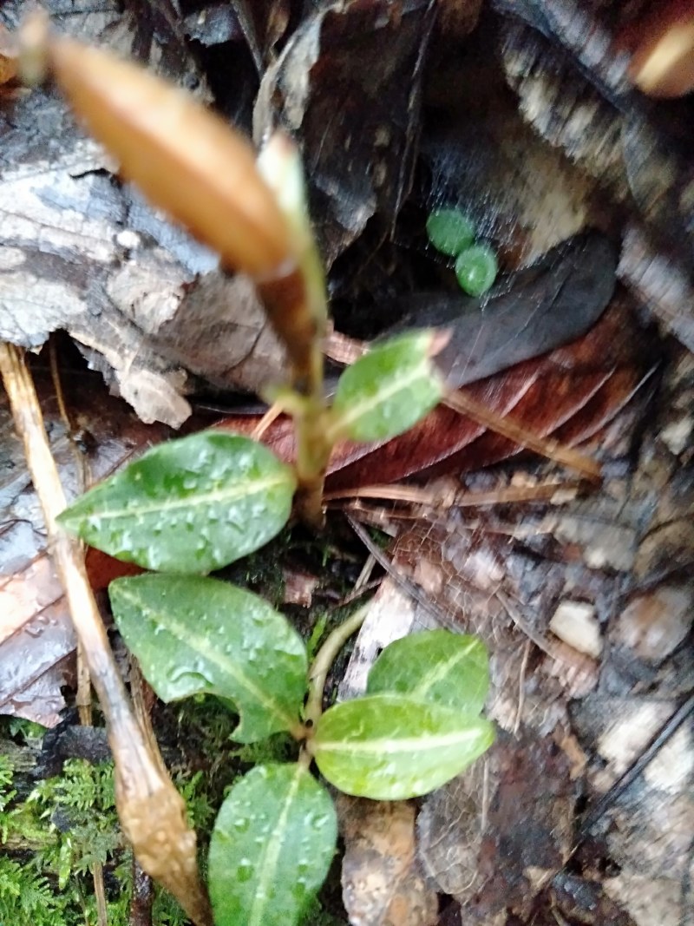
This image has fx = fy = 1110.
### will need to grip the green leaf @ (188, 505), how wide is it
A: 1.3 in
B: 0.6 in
B

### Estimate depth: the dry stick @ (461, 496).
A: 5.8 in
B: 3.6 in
A

